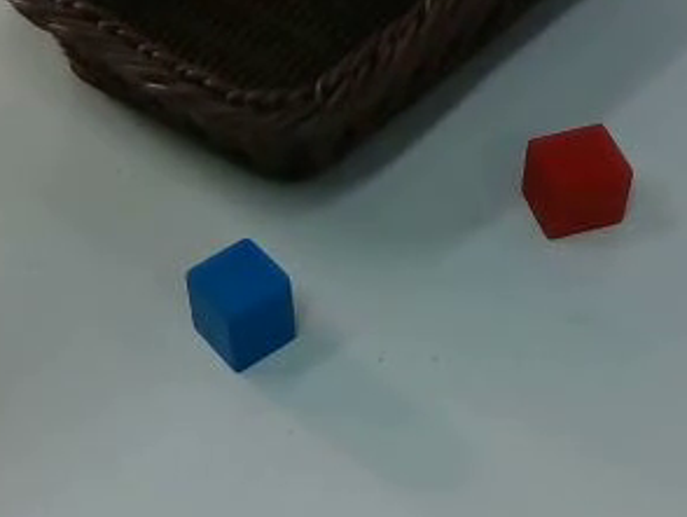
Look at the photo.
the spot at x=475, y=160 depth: 23 inches
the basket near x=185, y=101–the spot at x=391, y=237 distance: 4 inches
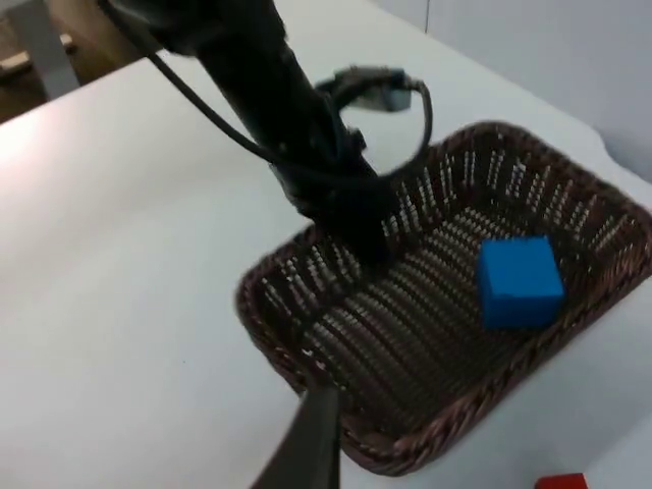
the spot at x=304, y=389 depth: 17 inches
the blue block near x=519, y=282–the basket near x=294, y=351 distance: 7 inches
